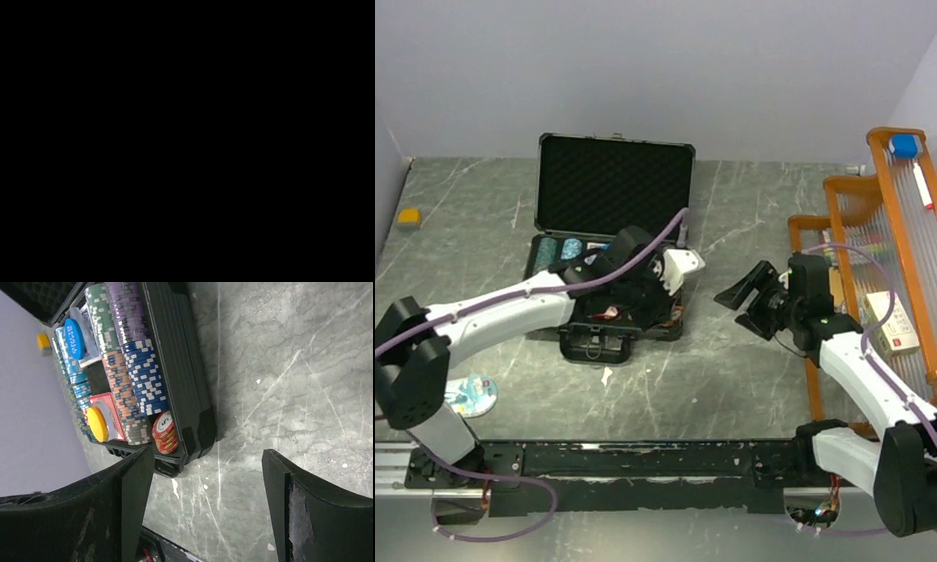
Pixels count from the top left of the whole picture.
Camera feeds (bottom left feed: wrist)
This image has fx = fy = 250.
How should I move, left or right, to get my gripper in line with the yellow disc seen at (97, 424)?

left

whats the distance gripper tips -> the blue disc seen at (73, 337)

approximately 26.1 centimeters

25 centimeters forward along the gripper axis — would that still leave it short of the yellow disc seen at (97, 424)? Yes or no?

no

